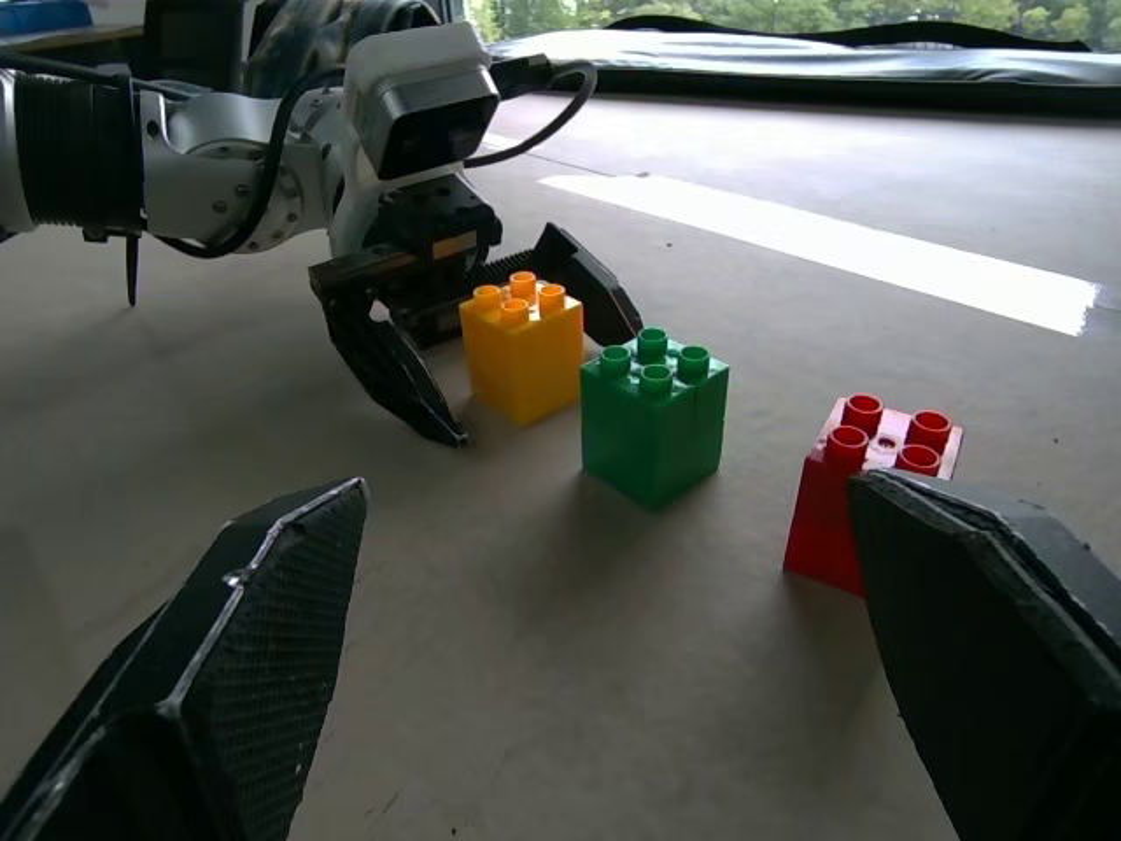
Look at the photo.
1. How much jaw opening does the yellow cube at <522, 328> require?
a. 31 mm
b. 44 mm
b. 44 mm
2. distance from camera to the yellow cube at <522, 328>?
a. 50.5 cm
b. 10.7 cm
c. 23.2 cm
c. 23.2 cm
